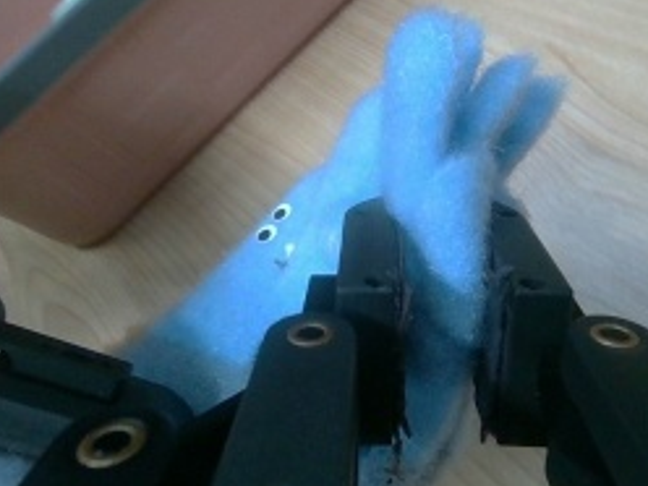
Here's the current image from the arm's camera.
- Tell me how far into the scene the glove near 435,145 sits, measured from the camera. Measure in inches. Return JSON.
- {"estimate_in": 3.6}
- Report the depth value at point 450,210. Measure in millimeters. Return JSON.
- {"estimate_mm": 86}
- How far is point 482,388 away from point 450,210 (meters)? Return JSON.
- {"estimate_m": 0.027}
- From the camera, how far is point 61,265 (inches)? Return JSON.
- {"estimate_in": 11.1}
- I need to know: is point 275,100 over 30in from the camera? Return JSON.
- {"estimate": false}
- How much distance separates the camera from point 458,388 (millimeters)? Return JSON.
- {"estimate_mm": 83}
